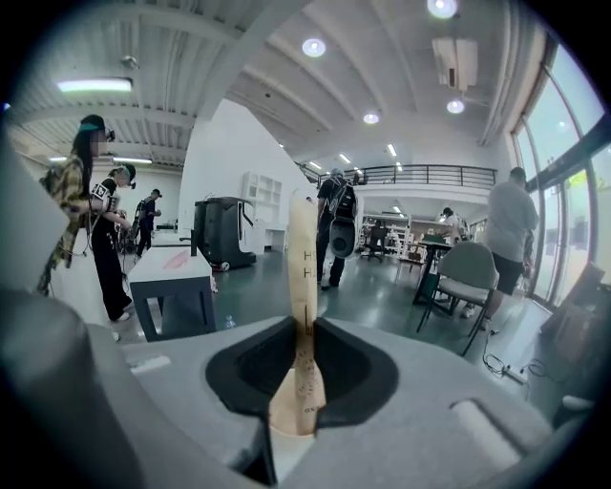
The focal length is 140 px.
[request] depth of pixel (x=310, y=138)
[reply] 7.01 m
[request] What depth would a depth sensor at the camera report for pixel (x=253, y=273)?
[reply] 2.04 m
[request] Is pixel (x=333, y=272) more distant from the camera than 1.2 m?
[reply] yes
